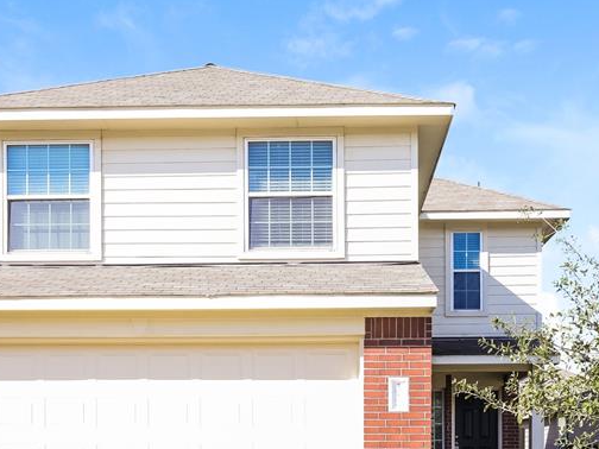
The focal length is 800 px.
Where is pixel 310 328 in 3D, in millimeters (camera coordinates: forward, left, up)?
(9572, -140, -1260)

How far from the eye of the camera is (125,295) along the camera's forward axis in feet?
30.6

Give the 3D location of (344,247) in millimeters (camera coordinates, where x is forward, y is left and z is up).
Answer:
(10438, -590, -308)

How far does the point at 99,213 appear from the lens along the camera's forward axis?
10.7 m

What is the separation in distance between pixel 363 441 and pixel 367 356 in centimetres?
100

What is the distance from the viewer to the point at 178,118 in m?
10.5

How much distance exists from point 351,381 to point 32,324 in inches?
156

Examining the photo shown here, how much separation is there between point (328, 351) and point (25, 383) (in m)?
3.80

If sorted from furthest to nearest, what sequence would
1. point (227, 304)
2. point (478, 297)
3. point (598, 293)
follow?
point (478, 297) > point (227, 304) > point (598, 293)

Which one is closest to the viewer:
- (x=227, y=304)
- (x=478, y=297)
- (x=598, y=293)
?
(x=598, y=293)

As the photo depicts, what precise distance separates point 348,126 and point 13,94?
4.84 m

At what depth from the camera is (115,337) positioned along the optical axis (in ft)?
32.1

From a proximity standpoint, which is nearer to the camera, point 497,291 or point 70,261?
point 70,261

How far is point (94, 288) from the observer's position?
965 centimetres

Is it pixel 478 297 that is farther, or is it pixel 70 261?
pixel 478 297

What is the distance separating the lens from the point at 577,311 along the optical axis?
6.28 meters

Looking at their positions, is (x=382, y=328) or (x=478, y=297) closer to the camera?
(x=382, y=328)

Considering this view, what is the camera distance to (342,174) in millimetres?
10561

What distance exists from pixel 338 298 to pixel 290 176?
7.15ft

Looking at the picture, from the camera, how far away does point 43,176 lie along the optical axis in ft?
35.5

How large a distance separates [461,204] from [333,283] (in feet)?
20.2

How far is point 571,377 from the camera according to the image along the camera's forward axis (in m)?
6.06

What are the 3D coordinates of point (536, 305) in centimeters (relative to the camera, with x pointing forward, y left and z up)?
(1469, -444, -152)
